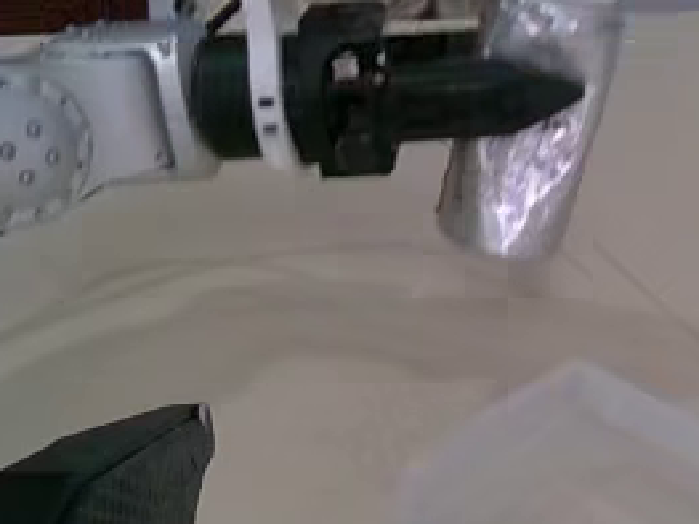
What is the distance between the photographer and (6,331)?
18.28 inches

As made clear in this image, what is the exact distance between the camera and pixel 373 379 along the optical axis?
452 millimetres

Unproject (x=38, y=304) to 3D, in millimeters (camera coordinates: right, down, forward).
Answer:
(-135, 19, 481)

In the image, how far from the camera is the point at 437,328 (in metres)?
0.488

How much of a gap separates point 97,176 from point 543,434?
0.201 metres

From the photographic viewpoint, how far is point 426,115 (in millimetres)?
388

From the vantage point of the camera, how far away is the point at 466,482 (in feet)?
1.296

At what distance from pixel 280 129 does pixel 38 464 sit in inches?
12.75

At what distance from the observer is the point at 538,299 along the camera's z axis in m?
0.517

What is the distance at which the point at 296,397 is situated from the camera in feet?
1.438

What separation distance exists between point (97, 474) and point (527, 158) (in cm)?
34.1

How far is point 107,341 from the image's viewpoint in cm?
46.2

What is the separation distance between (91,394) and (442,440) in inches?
5.55

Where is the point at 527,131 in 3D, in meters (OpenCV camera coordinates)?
(0.068, -0.050, 0.397)

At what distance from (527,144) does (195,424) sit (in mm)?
317

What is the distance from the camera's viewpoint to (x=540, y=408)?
433mm

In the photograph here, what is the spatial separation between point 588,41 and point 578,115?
1.16 inches

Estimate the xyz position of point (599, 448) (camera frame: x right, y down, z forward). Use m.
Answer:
(0.101, 0.075, 0.414)
